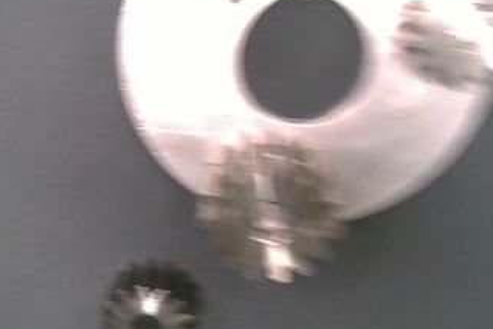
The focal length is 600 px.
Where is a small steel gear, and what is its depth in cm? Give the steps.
Location: (151, 308)
Endpoints: (103, 315), (199, 315)
Size in pixels = 199 − 103 = 96 px
True size ≈ 4.4 cm
Distance from the camera = focal length × true size / size in pixels = 600 × 4.4 / 96 = 27.5 cm
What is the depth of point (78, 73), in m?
0.236
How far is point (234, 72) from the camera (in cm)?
22.3
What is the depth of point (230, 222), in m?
0.246
